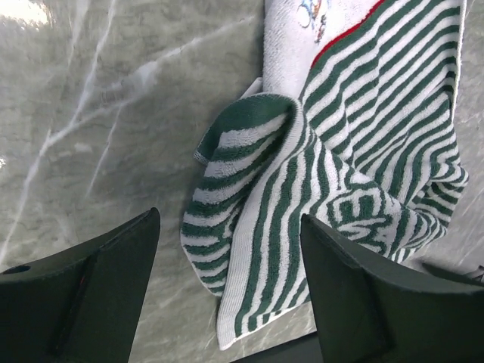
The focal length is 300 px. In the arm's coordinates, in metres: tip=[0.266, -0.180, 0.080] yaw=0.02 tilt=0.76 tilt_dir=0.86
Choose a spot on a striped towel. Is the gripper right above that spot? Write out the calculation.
Striped towel: pixel (360, 158)
Where the gripper would land: (178, 179)
Error right in the picture ≈ 0.183 m
Error up in the picture ≈ -0.007 m, ignoring height (the point only appears above the landing spot because of the viewpoint)
Picture right, in the arm's axes = (cos(yaw), sin(yaw)) = (cos(0.02), sin(0.02)) = (1.000, 0.020)
Picture up, in the arm's axes = (-sin(yaw), cos(yaw)) = (-0.020, 1.000)
Move = error right · picture right + error up · picture up = 0.183 · (1.000, 0.020) + (-0.007) · (-0.020, 1.000) = (0.183, -0.003) m
New position = tip + move = (0.266, -0.180) + (0.183, -0.003) = (0.449, -0.183) m
Distance to move = √(0.183² + (-0.003)²) = 0.183 m
Lined up (within 0.02 m)? 0.183 ≥ 0.02, so no
